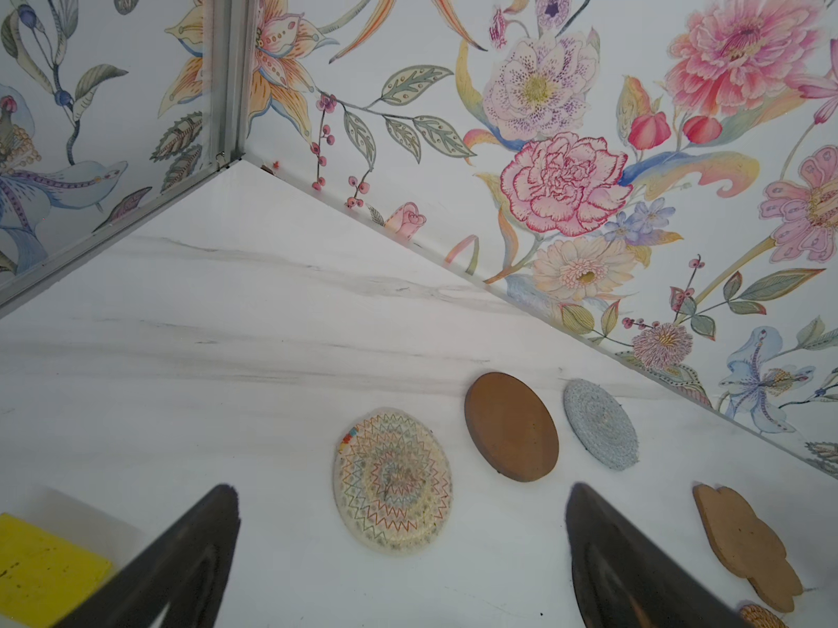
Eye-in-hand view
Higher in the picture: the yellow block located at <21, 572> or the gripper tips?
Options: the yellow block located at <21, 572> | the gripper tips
the gripper tips
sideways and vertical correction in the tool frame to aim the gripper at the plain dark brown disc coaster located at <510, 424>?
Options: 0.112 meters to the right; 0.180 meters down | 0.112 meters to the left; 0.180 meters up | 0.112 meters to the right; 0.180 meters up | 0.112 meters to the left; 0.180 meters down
0.112 meters to the right; 0.180 meters down
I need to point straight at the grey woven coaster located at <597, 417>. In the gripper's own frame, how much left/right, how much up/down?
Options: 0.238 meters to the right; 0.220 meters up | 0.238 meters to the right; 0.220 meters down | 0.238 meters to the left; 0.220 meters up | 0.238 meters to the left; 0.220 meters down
0.238 meters to the right; 0.220 meters down
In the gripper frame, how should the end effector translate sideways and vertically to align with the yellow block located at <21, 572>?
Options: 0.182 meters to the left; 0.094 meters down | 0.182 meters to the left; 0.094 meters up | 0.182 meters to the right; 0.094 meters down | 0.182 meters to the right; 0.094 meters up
0.182 meters to the left; 0.094 meters down
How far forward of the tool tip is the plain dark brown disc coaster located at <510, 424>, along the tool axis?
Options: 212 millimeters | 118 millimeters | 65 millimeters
212 millimeters
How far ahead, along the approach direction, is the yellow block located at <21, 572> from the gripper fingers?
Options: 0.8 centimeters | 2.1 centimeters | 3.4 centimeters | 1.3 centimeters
3.4 centimeters
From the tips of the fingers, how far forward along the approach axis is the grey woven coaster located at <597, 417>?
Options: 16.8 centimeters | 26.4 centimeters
26.4 centimeters
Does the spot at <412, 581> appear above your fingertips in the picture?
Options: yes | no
no
